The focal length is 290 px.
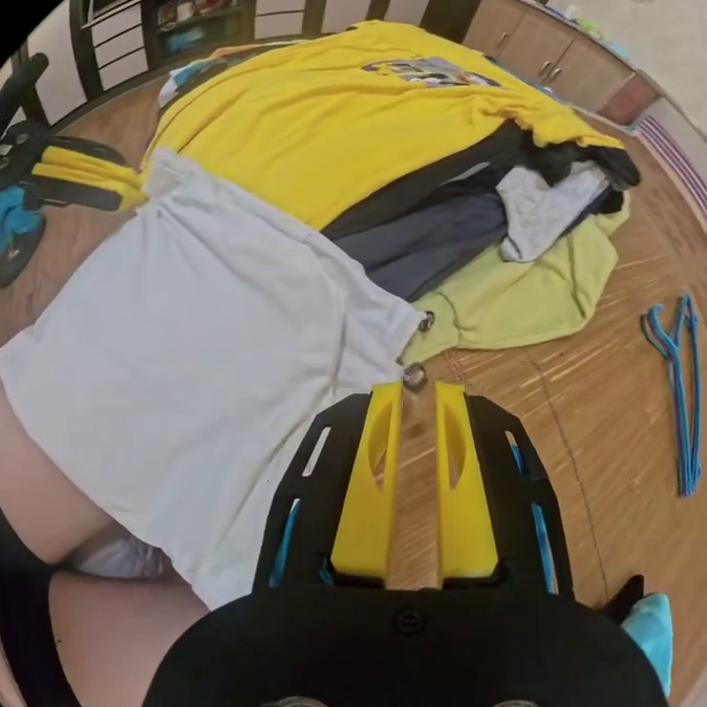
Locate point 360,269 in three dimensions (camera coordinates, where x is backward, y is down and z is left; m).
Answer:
(-0.247, -0.072, -0.005)

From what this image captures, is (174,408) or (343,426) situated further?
(174,408)

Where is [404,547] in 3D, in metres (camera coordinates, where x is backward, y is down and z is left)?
(-0.205, 0.159, -0.038)

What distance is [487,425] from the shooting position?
8.6 centimetres

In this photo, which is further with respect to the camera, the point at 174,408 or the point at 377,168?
the point at 377,168

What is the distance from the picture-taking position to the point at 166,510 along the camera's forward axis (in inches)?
7.64

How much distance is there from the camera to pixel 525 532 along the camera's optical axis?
53 millimetres

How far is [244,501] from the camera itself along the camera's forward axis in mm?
199

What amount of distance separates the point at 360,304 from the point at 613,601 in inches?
19.01

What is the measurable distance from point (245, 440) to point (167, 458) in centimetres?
7.7

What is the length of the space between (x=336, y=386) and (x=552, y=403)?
0.231 meters

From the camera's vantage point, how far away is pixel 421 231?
0.277m

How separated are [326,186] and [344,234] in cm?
5.5

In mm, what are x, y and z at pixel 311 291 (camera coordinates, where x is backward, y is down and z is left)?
(-239, -51, 35)

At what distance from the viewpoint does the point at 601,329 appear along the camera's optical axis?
311 millimetres

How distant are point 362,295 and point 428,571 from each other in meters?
0.244

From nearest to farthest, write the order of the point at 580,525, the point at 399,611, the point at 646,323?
1. the point at 399,611
2. the point at 580,525
3. the point at 646,323

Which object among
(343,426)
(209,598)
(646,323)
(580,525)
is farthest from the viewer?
(646,323)

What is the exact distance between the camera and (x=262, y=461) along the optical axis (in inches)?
8.03

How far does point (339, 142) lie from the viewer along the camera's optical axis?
0.904 ft

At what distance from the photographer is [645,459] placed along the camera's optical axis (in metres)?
0.262

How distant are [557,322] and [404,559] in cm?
30.2

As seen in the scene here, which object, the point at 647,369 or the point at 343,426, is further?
the point at 647,369
